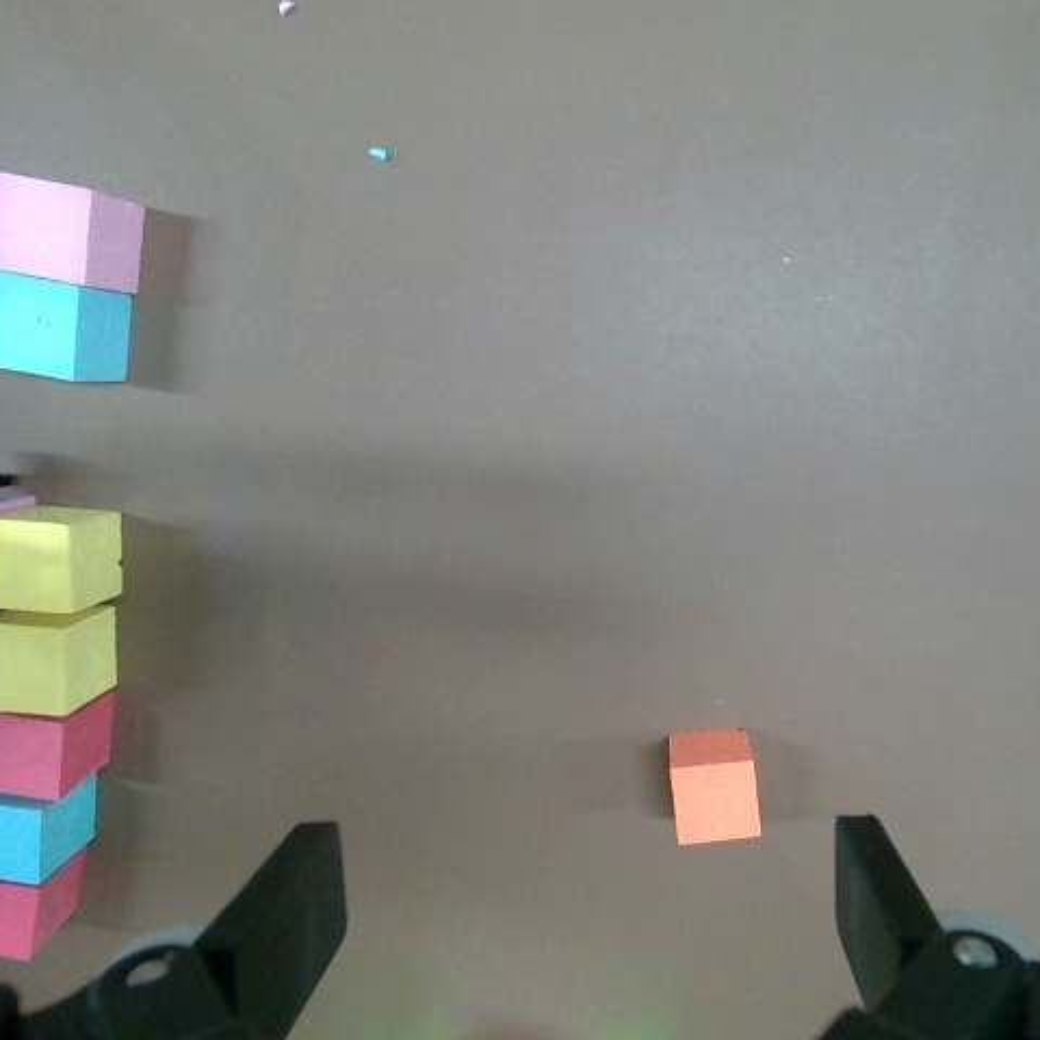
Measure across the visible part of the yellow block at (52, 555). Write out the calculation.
True span ≈ 7.2 cm
Edge pixels: (52, 508), (52, 612)
Span in the image = 612 - 508 = 104 px
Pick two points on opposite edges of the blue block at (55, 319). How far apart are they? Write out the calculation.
True span ≈ 6.1 cm
Edge pixels: (46, 376), (62, 282)
Span in the image = √((62 - 46)² + (376 - 282)²) = 95 px
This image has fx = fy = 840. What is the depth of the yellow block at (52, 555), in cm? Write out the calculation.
Distance = focal length · true span / span in the image = 840 · 7.2 / 104 = 58.2 cm
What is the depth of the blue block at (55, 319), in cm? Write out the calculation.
Distance = focal length · true span / span in the image = 840 · 6.1 / 95 = 53.9 cm
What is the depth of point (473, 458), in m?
0.61
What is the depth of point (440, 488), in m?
0.61
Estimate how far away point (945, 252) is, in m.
0.58
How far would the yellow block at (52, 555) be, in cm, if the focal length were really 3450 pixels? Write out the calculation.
Distance = focal length · true span / span in the image = 3450 · 7.2 / 104 = 238.8 cm
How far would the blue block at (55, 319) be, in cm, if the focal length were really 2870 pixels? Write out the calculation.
Distance = focal length · true span / span in the image = 2870 · 6.1 / 95 = 184.3 cm
